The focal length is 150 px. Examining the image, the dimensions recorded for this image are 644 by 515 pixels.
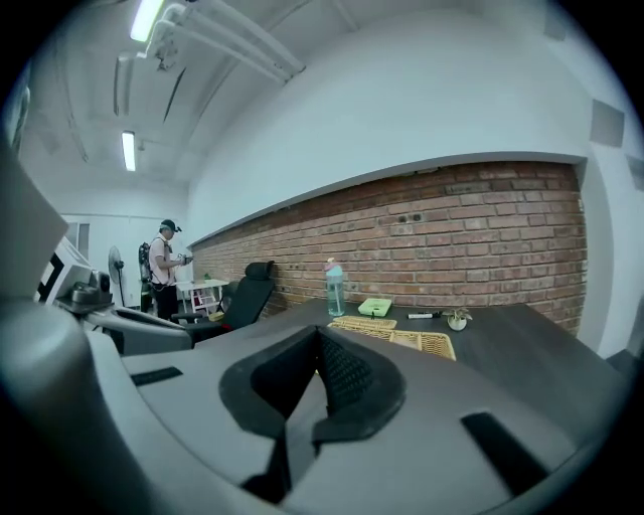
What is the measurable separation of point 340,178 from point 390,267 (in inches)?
21.18

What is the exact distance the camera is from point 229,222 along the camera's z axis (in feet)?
4.864

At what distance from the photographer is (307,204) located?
105.7 cm

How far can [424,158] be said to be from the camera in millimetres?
522

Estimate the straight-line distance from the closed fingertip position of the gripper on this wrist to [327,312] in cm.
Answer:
69.2

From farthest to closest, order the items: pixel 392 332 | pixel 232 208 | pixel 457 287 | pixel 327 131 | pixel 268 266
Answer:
pixel 232 208, pixel 268 266, pixel 327 131, pixel 457 287, pixel 392 332

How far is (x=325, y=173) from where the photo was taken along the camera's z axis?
0.804 meters

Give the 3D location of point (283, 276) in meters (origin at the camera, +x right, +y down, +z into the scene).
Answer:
(-0.312, 0.181, 1.213)

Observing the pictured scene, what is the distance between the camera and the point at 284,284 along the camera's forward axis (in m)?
1.210

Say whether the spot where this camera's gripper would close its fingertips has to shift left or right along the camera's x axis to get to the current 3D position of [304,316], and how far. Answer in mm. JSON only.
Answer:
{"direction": "left", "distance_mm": 76}

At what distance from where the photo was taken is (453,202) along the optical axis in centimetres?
57.1

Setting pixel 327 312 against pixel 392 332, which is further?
pixel 327 312

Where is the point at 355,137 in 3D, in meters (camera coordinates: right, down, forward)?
(0.184, -0.629, 0.691)

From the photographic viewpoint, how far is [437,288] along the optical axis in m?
0.626

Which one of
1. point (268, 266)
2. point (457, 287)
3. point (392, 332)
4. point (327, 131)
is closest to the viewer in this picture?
point (392, 332)

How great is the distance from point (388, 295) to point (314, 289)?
0.496m

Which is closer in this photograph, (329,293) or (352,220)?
(329,293)

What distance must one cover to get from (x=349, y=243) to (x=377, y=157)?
48.8cm

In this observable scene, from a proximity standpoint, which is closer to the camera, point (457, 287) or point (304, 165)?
point (457, 287)

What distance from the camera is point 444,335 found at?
27.6 centimetres

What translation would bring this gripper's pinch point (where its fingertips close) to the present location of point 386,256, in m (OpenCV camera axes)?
(0.353, -0.037, 0.660)

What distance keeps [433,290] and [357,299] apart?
41.1 cm

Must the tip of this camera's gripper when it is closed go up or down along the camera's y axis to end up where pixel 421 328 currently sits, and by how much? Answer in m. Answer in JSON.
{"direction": "down", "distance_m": 0.225}

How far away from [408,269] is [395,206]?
32.9 centimetres

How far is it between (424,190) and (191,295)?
2.255 m

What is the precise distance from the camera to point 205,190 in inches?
82.77

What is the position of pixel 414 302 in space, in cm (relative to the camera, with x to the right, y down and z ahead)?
(47.2, 24.7, 68.7)
